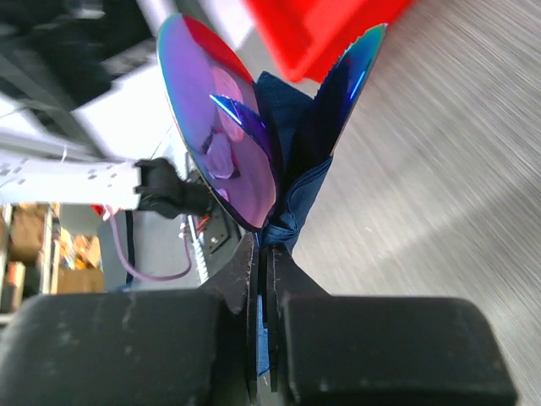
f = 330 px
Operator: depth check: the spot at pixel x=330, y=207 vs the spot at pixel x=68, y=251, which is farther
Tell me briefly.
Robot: Looks like the spot at pixel x=68, y=251.
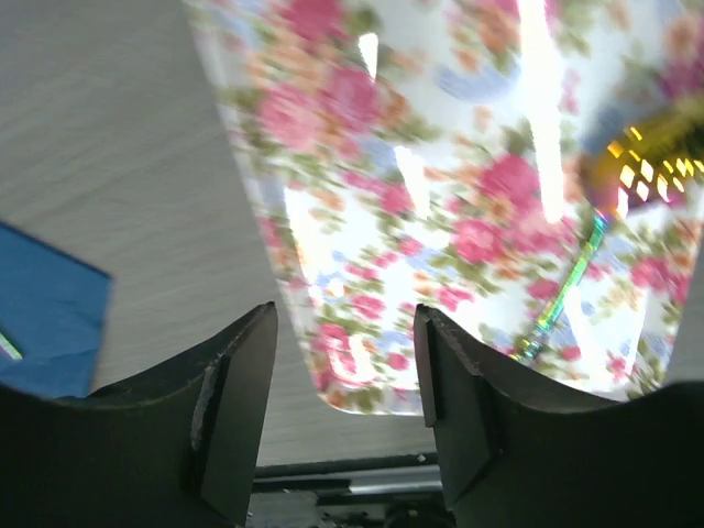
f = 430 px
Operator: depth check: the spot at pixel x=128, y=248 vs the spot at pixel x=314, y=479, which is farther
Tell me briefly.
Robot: Looks like the spot at pixel x=314, y=479.
